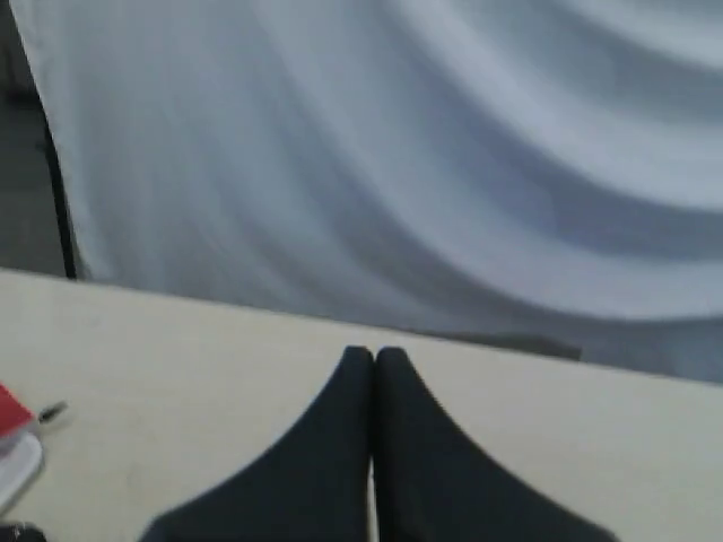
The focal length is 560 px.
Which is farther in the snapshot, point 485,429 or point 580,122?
point 580,122

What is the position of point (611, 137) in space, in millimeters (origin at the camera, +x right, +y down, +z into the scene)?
(471, -210, 1051)

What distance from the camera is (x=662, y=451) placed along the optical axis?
0.58m

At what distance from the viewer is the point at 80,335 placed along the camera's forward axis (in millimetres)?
648

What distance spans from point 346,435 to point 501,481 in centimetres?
2.3

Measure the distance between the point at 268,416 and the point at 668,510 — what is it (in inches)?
15.22

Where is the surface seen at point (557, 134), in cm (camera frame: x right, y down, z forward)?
(37.0, -21.4, 104.9)

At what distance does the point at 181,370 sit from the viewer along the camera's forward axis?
0.61m

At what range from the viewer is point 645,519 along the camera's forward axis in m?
0.51

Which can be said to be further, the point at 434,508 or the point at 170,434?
the point at 170,434

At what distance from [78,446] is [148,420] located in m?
0.06

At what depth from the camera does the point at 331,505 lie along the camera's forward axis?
0.198 feet

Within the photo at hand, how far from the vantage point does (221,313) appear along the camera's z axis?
2.339 feet

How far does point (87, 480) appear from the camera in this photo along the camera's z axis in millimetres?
483

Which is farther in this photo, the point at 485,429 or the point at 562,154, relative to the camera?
the point at 562,154

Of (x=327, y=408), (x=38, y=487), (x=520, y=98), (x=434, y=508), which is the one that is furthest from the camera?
(x=520, y=98)

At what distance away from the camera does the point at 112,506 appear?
0.46m

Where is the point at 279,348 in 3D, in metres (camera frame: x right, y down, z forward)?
(-0.096, 0.118, 0.664)

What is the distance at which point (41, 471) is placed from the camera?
48.5cm

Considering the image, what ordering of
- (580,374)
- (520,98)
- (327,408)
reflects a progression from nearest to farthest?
1. (327,408)
2. (580,374)
3. (520,98)

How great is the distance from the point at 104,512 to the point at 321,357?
27.1 cm

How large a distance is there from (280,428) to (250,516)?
52.5cm

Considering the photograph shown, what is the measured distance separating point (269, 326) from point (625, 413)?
1.393 ft
